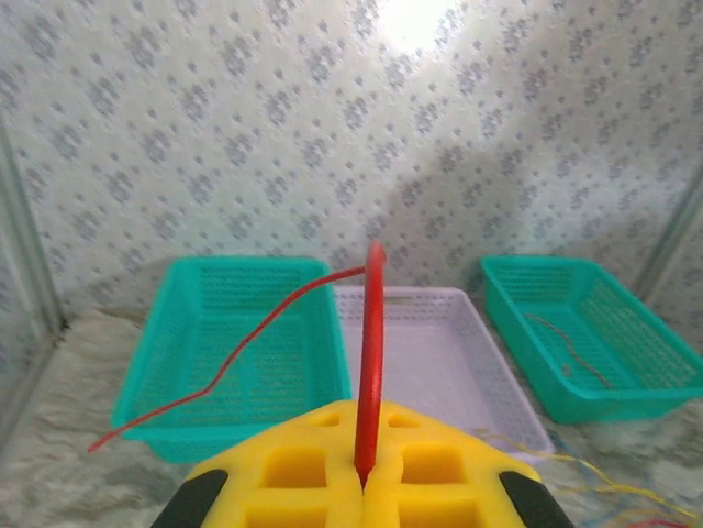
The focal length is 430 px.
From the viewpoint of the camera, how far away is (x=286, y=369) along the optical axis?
673 millimetres

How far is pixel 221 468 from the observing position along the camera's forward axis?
0.065 meters

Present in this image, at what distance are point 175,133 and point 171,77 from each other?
7.6cm

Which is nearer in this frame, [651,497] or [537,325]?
[651,497]

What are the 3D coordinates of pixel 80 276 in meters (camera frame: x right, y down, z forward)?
(-0.457, 0.020, 0.706)

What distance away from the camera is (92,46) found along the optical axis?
1.774 ft

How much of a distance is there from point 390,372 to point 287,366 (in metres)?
0.164

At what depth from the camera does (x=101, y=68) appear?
556 millimetres

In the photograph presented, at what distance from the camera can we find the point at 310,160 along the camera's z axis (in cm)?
68.0

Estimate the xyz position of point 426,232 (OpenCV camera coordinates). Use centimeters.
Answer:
(13.0, -6.0, 80.2)

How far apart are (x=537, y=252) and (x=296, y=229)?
0.498 meters

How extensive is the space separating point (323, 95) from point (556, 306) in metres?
0.632

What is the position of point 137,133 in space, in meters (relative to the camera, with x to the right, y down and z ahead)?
(-0.311, -0.186, 0.607)

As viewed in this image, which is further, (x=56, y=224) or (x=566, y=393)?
(x=56, y=224)

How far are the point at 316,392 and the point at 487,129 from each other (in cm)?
50.1

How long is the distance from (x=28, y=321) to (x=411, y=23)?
73.6 centimetres

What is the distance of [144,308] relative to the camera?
2.477ft

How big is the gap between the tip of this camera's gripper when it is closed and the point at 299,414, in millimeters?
548

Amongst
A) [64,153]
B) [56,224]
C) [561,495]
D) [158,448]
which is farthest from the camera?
[56,224]

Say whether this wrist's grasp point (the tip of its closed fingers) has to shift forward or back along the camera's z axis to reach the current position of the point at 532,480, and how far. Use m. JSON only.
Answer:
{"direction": "back", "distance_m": 0.033}

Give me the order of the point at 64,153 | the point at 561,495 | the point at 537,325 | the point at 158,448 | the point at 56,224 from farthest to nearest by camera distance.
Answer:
the point at 537,325, the point at 56,224, the point at 64,153, the point at 561,495, the point at 158,448

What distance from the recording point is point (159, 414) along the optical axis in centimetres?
55.5

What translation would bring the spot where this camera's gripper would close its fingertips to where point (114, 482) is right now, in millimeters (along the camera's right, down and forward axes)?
(-284, 219, 405)

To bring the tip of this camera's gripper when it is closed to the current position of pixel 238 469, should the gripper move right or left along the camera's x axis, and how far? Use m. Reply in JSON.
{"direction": "left", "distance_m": 0.019}

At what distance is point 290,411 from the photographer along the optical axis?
60.5cm

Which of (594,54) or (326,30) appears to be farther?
(594,54)

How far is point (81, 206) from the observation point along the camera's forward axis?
0.646 m
